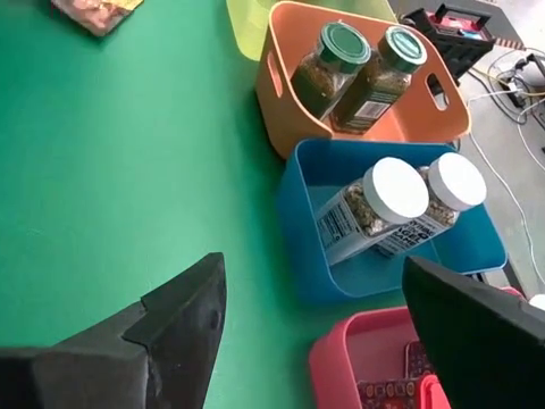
Does the gripper have to shift right to be in line with the blue bin at pixel (329, 163), which stays put?
=> yep
Right or left — which way should the gripper go to back away from the jar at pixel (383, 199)?
=> left
